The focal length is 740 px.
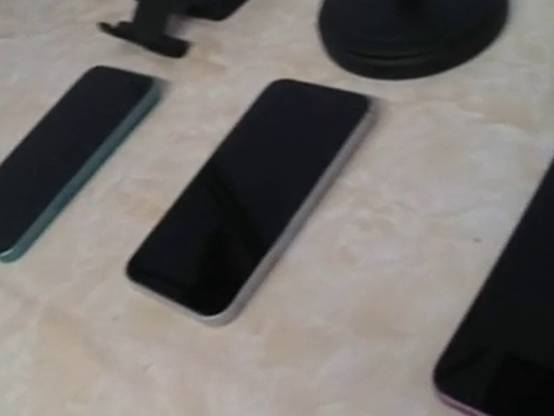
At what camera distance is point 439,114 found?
1.231 ft

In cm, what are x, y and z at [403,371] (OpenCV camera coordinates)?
(5.1, 6.6, 29.1)

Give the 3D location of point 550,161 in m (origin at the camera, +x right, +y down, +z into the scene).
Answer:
(0.128, -0.023, 0.335)

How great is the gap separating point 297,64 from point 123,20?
17.0 cm

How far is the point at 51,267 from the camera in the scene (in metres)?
0.391

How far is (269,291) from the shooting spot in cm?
33.7

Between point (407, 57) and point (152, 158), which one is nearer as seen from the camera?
point (407, 57)

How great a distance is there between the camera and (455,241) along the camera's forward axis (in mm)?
323

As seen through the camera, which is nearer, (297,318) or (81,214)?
(297,318)

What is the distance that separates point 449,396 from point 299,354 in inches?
2.72

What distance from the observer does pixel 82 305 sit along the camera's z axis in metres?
0.367

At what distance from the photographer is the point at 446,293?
0.308m

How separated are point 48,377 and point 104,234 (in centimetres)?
8.7

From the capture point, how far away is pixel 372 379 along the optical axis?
0.293 metres

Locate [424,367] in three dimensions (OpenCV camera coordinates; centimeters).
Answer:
(6.0, 6.4, 28.9)

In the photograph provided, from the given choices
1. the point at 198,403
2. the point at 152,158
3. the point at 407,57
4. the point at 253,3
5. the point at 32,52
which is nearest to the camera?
the point at 198,403

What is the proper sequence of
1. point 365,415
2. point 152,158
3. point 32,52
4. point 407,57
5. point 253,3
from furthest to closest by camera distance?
point 32,52, point 253,3, point 152,158, point 407,57, point 365,415

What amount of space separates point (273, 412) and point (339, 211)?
105 mm

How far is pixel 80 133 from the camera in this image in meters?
0.445

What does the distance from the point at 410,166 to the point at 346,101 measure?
53mm

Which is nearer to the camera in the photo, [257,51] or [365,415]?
[365,415]

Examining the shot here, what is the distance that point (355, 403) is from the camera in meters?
0.288
